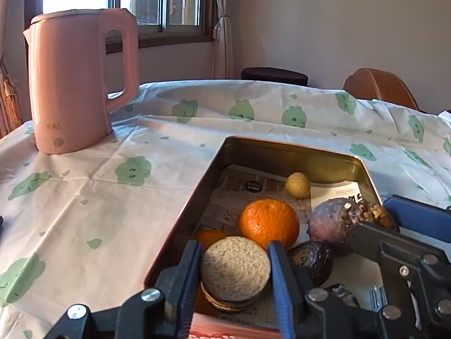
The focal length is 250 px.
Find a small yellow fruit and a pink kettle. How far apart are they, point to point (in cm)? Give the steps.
Small yellow fruit: pixel (297, 184), depth ≈ 23.7 cm
Pink kettle: pixel (78, 80), depth ≈ 28.1 cm
Offset in the image plane ≈ 31.9 cm
Depth offset = 28.1 − 23.7 = 4.4 cm
Total distance = √(offset in the image plane² + depth offset²) = √(31.9² + 4.4²) = 32.2 cm
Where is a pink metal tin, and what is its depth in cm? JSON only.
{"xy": [282, 150], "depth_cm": 25.7}
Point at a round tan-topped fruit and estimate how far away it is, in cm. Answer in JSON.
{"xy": [235, 268], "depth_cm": 10.4}
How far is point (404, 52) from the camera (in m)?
1.757
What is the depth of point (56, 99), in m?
0.271
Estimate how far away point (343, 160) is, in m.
0.246
